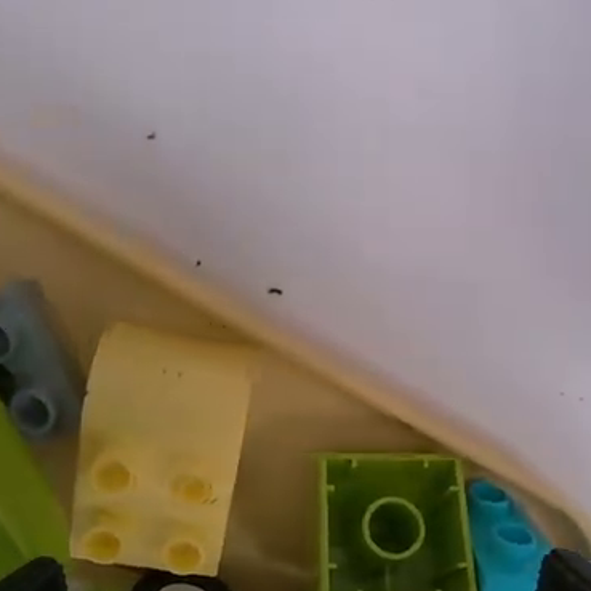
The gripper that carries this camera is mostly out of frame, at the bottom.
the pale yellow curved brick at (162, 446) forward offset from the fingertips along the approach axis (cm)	3.3
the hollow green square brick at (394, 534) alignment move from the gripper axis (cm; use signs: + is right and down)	(+2.0, +2.3)
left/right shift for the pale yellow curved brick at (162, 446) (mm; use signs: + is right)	-28
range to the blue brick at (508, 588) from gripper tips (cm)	5.3
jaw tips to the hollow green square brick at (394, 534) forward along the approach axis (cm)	3.8
